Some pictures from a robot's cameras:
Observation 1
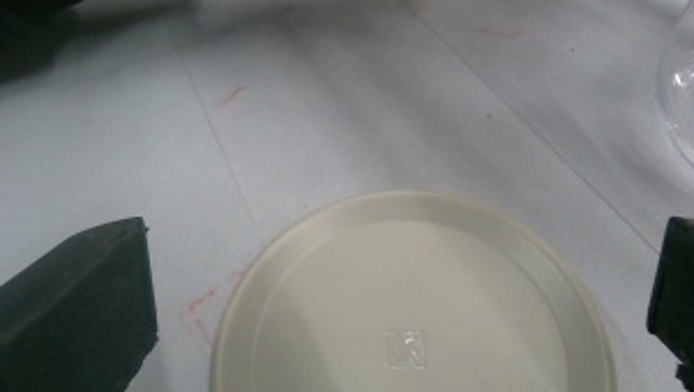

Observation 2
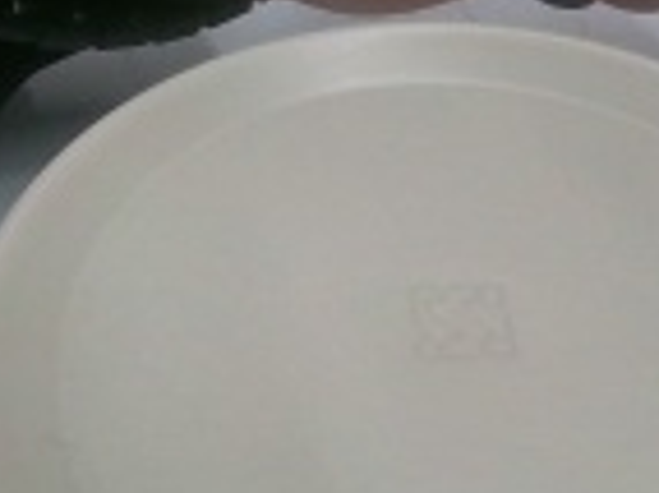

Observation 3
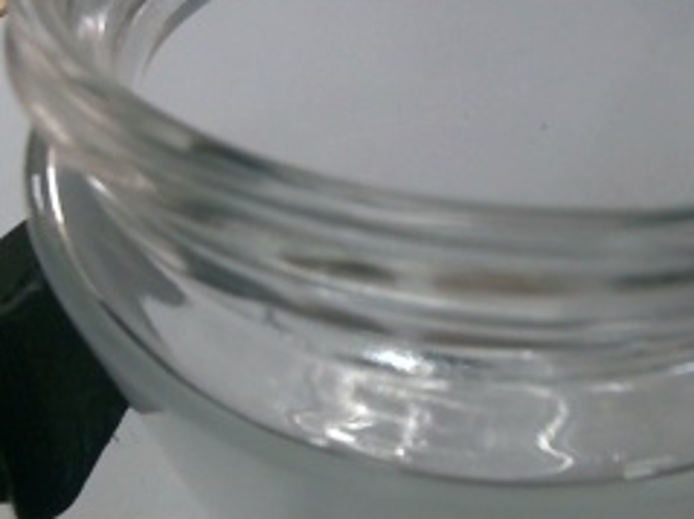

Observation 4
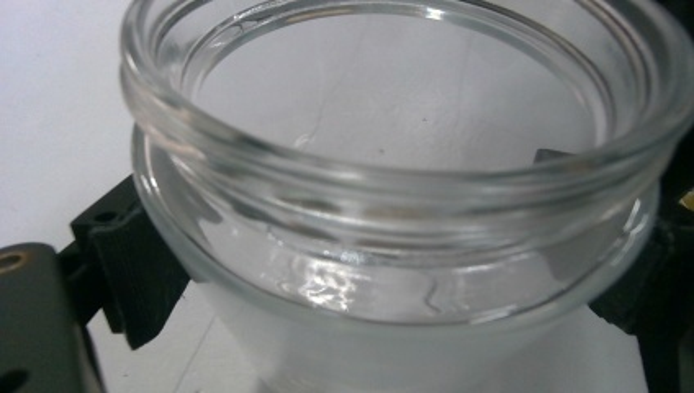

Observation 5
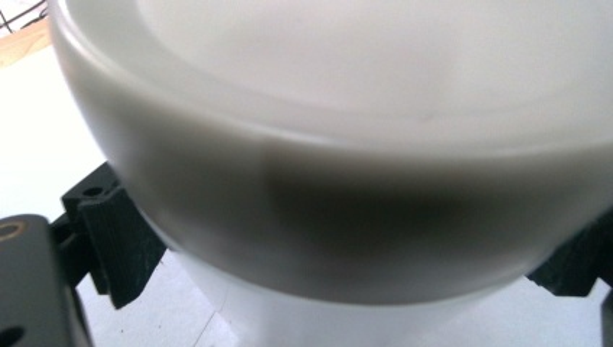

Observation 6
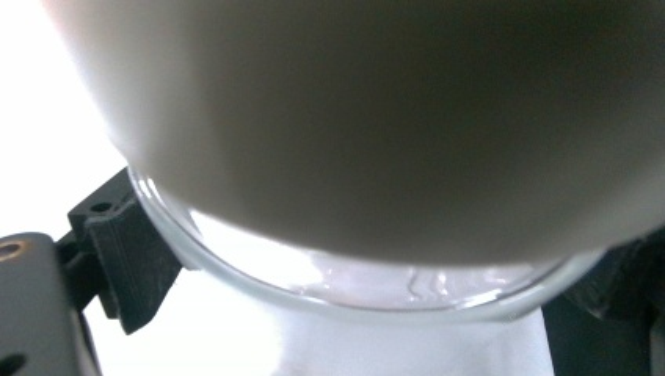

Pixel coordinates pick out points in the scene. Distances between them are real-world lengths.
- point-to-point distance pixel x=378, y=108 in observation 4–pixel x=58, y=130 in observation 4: 203 millimeters
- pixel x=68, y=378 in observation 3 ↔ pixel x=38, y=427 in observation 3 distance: 6 millimeters
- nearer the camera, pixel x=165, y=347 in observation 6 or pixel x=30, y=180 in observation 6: pixel x=165, y=347 in observation 6
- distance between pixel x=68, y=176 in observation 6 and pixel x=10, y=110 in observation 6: 82 millimeters
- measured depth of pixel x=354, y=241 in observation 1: 119 millimeters
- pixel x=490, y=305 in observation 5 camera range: 173 millimeters
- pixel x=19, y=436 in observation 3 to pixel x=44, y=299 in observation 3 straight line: 16 millimeters
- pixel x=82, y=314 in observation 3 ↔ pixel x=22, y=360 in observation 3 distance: 8 millimeters
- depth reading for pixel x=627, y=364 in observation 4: 171 millimeters
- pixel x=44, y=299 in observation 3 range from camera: 76 millimeters
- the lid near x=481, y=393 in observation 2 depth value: 71 millimeters
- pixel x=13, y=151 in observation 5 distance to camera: 229 millimeters
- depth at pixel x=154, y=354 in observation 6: 158 millimeters
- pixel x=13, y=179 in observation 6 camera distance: 205 millimeters
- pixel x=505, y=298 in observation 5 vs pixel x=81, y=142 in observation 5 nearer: pixel x=505, y=298 in observation 5
